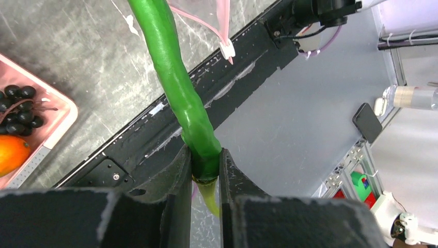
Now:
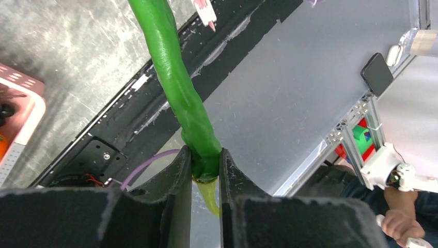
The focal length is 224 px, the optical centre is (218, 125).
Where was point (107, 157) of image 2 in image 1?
[117, 177]
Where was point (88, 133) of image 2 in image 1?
[102, 152]
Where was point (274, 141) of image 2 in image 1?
[275, 179]
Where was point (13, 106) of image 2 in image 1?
[42, 119]
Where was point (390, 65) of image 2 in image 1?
[378, 115]
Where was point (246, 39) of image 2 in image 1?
[251, 80]
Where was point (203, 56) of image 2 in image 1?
[214, 91]
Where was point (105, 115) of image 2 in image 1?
[120, 137]
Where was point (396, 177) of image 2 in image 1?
[400, 228]
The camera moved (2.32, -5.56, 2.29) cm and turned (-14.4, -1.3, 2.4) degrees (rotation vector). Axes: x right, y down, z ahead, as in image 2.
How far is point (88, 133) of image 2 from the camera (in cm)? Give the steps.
Same point in image 1: (102, 152)
Lens distortion: small
Corrected for the turn = (102, 152) rotated by (14.4, 1.3, -2.4) degrees = (109, 100)
Disparity in y = 100 - 133 = -33 px
Pixels from centre = 100 - 125 = -25 px
Depth = (focal length * move down - pixels from centre * move ahead) / disparity = (224 * (-5.56) - (-25) * 2.29) / (-33) = (-1245.44 - (-57.25)) / (-33) = -1188.19 / (-33) = 36.0 cm
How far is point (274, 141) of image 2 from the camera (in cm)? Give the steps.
Same point in image 1: (275, 179)
Lens distortion: small
Corrected for the turn = (275, 179) rotated by (14.4, 1.3, -2.4) degrees = (280, 119)
Disparity in y = 119 - 141 = -22 px
Pixels from centre = 119 - 125 = -6 px
Depth = (focal length * move down - pixels from centre * move ahead) / disparity = (224 * (-5.56) - (-6) * 2.29) / (-22) = (-1245.44 - (-13.74)) / (-22) = -1231.7 / (-22) = 56.0 cm
